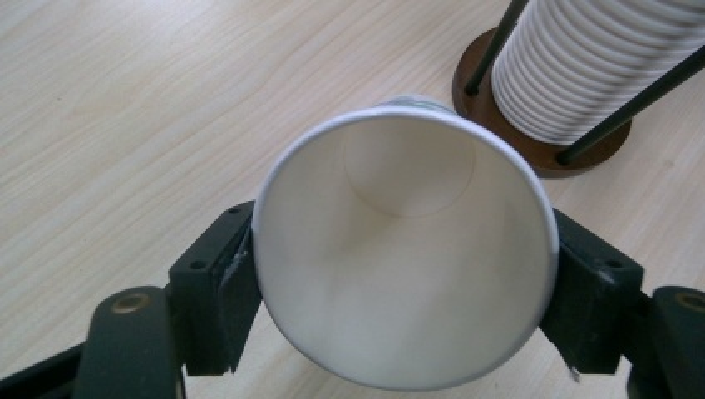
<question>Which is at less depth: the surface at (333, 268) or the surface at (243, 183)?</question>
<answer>surface at (333, 268)</answer>
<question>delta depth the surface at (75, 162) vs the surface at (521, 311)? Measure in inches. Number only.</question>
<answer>4.4</answer>
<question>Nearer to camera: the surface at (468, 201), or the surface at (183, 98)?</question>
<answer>surface at (468, 201)</answer>
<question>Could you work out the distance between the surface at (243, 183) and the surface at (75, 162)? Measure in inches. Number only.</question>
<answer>3.5</answer>
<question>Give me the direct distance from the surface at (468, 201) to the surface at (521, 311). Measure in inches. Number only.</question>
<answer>1.9</answer>
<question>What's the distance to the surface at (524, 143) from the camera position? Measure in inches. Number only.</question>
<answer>8.0</answer>
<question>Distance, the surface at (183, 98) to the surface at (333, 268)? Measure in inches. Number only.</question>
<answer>6.4</answer>
